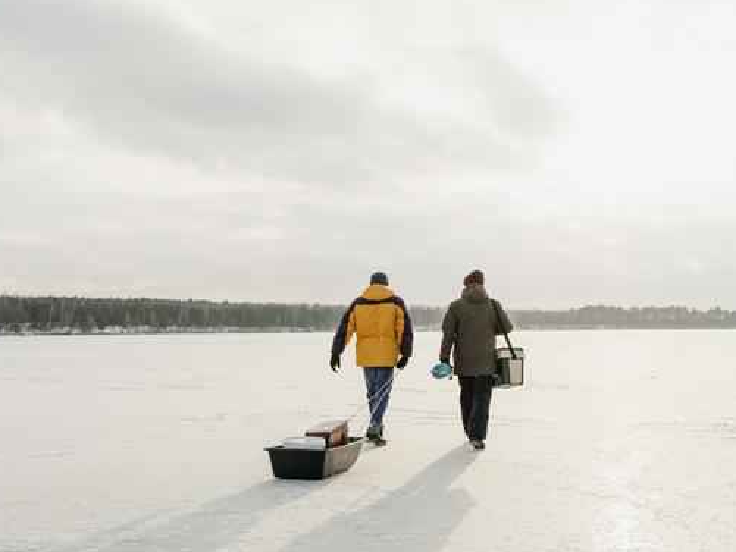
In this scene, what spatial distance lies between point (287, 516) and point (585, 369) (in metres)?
19.1

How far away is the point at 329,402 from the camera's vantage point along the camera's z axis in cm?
1234

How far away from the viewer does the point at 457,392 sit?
14135 millimetres

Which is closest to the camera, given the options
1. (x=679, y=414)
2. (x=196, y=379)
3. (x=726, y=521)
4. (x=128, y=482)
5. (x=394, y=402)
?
(x=726, y=521)

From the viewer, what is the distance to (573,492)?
5580 mm

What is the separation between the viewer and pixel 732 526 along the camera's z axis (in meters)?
4.56

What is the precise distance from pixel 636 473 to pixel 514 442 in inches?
78.1

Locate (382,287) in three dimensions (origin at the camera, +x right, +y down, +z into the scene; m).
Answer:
(0.16, 0.13, 7.80)

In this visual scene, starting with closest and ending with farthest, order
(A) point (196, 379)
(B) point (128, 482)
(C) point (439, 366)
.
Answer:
(B) point (128, 482), (C) point (439, 366), (A) point (196, 379)

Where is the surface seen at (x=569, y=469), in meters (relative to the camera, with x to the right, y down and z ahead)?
(1.87, 1.80, 6.53)

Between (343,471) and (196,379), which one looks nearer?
(343,471)

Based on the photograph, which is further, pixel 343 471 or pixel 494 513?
pixel 343 471

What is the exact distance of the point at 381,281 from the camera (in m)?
7.83

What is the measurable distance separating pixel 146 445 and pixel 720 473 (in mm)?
5898

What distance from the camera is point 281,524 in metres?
4.74

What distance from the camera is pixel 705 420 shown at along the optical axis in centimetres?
974

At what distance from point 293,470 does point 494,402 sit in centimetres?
705

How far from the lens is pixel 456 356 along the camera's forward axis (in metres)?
7.80

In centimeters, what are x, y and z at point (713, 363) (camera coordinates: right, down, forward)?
(1244, 317, 2519)

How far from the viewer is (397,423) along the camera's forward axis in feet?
32.6

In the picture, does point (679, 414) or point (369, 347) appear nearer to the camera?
point (369, 347)

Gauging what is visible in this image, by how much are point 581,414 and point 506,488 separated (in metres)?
5.22

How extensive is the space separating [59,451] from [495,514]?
4.97m
